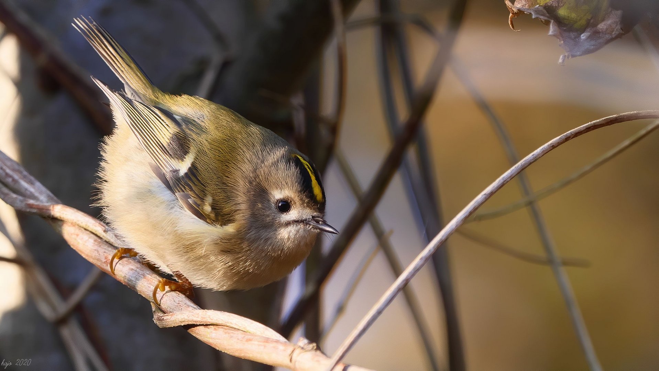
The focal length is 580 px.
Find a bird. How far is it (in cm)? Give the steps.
Position in the image: (201, 184)
Opposite edges: (72, 24), (292, 269)
Apparent span = √((292 - 72)² + (269 - 24)²) = 329 px
Physical span ≈ 8.2 cm
Distance = focal length × physical span / apparent span = 580 × 8.2 / 329 = 14.5 cm
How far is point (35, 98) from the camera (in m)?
0.191
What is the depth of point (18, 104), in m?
0.192
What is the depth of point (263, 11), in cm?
19.1
